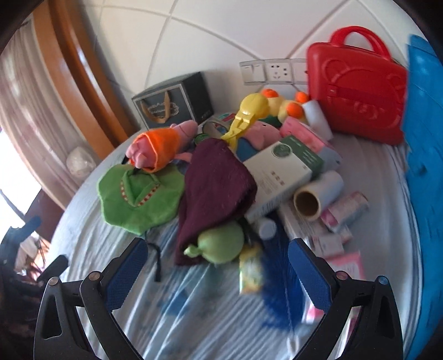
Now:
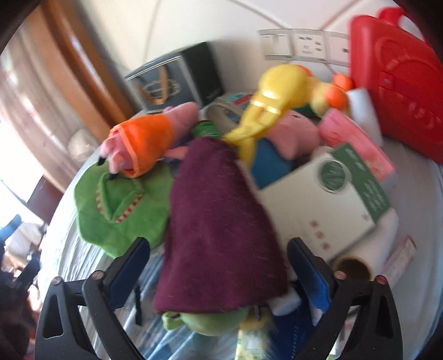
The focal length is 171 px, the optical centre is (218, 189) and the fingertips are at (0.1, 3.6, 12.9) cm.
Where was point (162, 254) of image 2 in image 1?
[177, 222]
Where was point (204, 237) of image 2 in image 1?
[212, 187]
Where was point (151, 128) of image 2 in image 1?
[167, 136]
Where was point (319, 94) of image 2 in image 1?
[282, 109]
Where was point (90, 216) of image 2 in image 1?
[114, 203]
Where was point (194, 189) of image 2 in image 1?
[204, 164]
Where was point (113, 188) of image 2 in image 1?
[135, 180]
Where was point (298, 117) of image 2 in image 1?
[266, 125]
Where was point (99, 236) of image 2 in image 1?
[122, 218]
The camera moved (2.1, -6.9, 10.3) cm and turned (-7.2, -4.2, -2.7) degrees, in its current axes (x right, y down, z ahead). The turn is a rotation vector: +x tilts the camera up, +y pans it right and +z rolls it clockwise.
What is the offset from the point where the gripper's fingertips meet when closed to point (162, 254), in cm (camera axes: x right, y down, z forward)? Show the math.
In image 1: (177, 222)
Lens distortion: too large to triangulate
Depth by eye ~ 21.5 cm
Right of the camera ~ -7.8 cm
Down from the camera ~ 9.0 cm
Offset = (right, down, depth) - fingertips = (-7.8, 9.0, 21.5) - (0.1, 3.6, 12.9) = (-7.9, 5.4, 8.6) cm
Between the fingers? no
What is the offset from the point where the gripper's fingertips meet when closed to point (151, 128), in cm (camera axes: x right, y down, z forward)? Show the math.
In image 1: (167, 136)
Lens distortion: too large to triangulate
Depth by eye ~ 23.9 cm
Right of the camera ~ -10.3 cm
Down from the camera ~ -9.3 cm
Offset = (right, down, depth) - fingertips = (-10.3, -9.3, 23.9) - (0.1, 3.6, 12.9) = (-10.4, -12.9, 11.0) cm
Between the fingers? no
